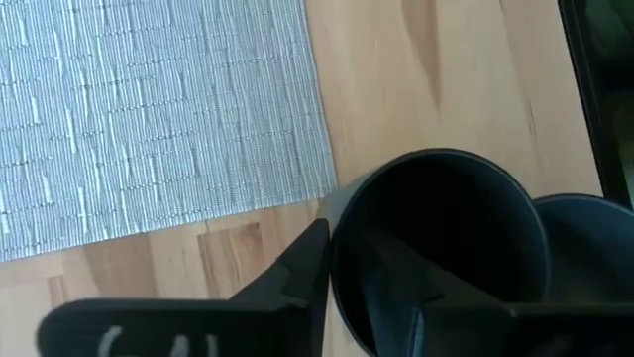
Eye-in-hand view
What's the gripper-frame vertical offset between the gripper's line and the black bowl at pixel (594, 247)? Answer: In the end effector frame, the vertical misalignment between the approach axis and the black bowl at pixel (594, 247) is 5.8 centimetres down.
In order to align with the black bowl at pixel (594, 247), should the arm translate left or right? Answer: To grasp the black bowl at pixel (594, 247), the jaws have to slide right.
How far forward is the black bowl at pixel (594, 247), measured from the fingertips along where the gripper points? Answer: Only counting the approach direction, the black bowl at pixel (594, 247) is forward of the fingertip plane by 8.8 centimetres.
